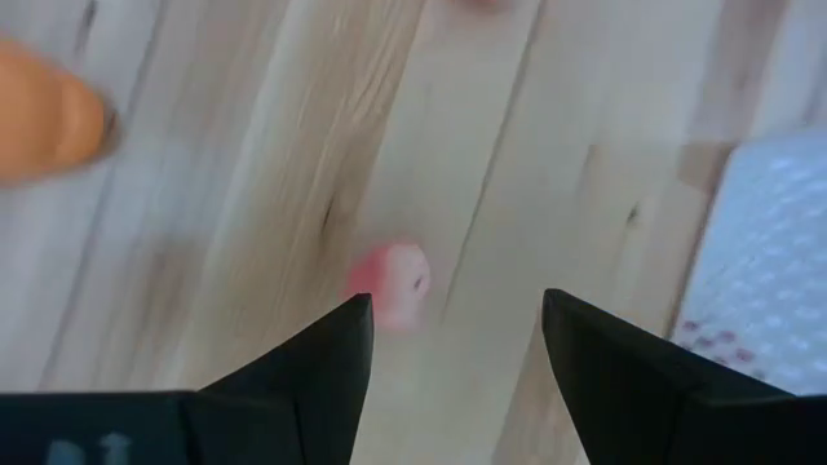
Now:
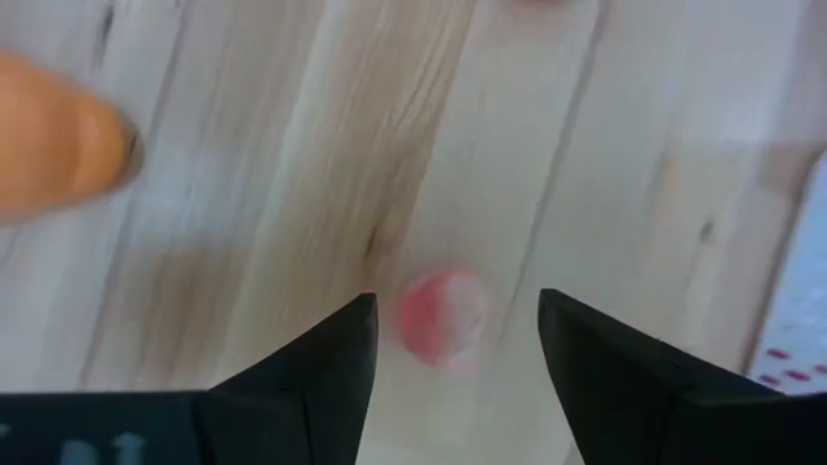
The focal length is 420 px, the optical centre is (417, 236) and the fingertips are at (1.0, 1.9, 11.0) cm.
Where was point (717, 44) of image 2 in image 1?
[641, 50]
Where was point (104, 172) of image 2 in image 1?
[84, 145]
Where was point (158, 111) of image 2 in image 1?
[135, 95]
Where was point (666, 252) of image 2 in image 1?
[596, 233]
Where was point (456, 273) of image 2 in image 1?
[404, 246]
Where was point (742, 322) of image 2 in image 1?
[665, 298]
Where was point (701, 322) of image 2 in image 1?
[629, 296]
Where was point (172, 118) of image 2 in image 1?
[148, 101]
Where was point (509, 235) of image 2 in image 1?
[454, 213]
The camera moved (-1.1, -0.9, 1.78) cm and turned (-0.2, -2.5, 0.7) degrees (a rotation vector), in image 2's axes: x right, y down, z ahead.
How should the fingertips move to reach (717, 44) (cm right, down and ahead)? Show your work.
Match in image 1: (641, 50)
Lens distortion: small
Corrected for the turn = (641, 50) rotated by (0.2, 2.5, -0.7) degrees = (663, 41)
Disparity in x = 663 − 717 = -54 px
Pixels from centre = 663 − 417 = 246 px
Depth = (focal length × move right − pixels from centre × move ahead) / disparity = (420 × (-1.1) − 246 × 1.78) / (-54) = (-462 − 437.88) / (-54) = -899.88 / (-54) = 16.7 cm
Right of the camera ≈ 12.1 cm
Down from the camera ≈ -7.8 cm
From the fingertips = (right, down, depth) − fingertips = (12.1, -7.8, 16.7) − (1.0, 1.9, 11.0) = (11.1, -9.7, 5.7) cm
Between the fingers? no
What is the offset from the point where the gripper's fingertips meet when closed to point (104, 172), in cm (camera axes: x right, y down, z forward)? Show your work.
Match in image 1: (84, 145)
Lens distortion: small
Corrected for the turn = (84, 145) rotated by (0.2, 2.5, -0.7) degrees = (112, 150)
Disparity in y = 150 − 172 = -22 px
Pixels from centre = 150 − 236 = -86 px
Depth = (focal length × move down − pixels from centre × move ahead) / disparity = (420 × (-0.9) − (-86) × 1.78) / (-22) = (-378 − (-153.08)) / (-22) = -224.92 / (-22) = 10.2 cm
Right of the camera = (x − centre x) × depth / focal length = (104 − 417) × 10.2 / 420 = -7.6 cm
Down from the camera = (y − centre y) × depth / focal length = (172 − 236) × 10.2 / 420 = -1.6 cm
From the fingertips = (right, down, depth) − fingertips = (-7.6, -1.6, 10.2) − (1.0, 1.9, 11.0) = (-8.6, -3.5, -0.8) cm
Between the fingers? no
